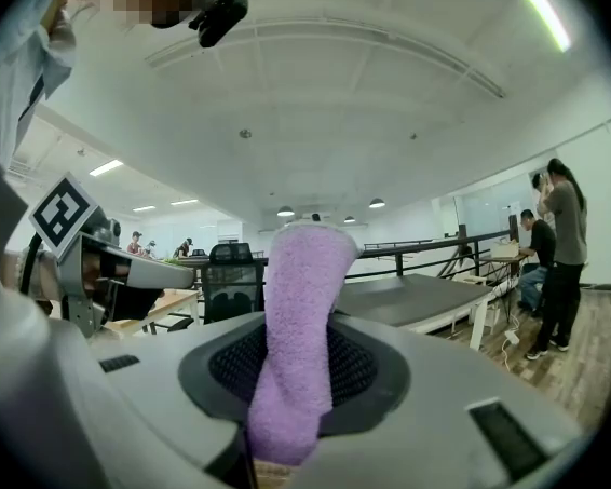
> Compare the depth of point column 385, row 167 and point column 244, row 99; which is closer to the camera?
point column 244, row 99
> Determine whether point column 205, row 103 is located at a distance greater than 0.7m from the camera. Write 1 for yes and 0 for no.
1
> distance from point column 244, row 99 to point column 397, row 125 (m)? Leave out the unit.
3.00
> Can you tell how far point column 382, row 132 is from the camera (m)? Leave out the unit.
2.82
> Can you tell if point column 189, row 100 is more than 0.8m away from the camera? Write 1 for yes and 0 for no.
1
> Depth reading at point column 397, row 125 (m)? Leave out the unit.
2.61
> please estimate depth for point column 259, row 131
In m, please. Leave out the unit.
2.58
